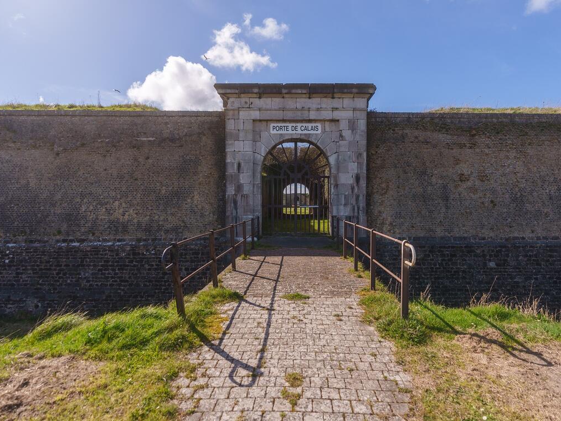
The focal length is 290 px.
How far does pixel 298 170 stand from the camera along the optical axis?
485 inches

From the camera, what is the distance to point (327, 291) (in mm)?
4685

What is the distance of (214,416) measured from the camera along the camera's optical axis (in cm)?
208

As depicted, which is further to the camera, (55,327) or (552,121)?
(552,121)

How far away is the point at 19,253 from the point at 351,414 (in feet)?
37.0

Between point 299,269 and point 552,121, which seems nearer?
point 299,269

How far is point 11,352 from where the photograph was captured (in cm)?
309

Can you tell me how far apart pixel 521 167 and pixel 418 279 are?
5.53m

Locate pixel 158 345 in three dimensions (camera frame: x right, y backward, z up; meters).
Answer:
(-1.22, -2.98, -1.36)

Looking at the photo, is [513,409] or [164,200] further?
[164,200]

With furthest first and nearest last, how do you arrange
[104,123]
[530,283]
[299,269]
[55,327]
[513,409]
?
[104,123] > [530,283] > [299,269] > [55,327] > [513,409]

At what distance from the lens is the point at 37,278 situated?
30.0 feet

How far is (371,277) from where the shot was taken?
4.68 metres

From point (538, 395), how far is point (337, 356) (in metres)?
1.60

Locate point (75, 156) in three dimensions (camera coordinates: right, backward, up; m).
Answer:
(-7.06, -10.30, 1.86)

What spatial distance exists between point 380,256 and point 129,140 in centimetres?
933

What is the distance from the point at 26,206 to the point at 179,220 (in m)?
5.14

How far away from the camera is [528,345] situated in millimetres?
2978

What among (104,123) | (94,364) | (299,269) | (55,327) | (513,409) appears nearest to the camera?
(513,409)

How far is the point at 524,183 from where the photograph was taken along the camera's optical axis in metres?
9.49

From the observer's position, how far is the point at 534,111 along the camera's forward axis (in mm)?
11336

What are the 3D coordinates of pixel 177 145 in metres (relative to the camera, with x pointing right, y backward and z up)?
(-3.56, -10.23, 2.24)

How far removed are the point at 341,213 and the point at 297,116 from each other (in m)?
3.51
